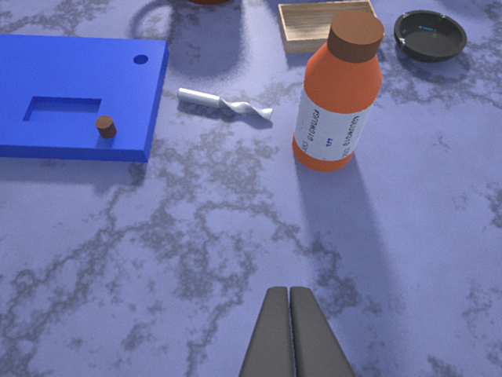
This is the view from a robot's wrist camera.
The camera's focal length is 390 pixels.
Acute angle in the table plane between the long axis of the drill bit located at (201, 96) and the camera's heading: 77 deg
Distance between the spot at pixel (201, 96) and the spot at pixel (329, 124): 122 mm
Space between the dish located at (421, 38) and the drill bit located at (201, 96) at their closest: 145 mm
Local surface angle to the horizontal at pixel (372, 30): 0 deg
